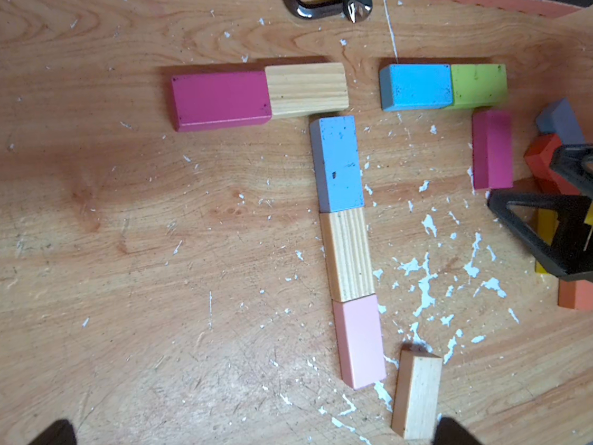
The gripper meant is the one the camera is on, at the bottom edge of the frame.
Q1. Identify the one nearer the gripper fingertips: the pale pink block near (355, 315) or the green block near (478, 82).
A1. pale pink block

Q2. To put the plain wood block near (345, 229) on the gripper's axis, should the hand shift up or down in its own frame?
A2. down

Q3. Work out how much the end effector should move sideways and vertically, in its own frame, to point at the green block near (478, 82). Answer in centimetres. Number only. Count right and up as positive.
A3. +18, +6

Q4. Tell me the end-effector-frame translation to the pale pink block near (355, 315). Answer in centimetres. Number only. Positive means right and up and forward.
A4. +7, -7, +14

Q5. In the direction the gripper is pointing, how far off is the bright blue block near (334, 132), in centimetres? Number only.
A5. 18

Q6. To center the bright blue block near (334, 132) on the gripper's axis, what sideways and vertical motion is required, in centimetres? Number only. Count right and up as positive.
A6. +6, +4

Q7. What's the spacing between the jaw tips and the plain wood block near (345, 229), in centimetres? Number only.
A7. 17

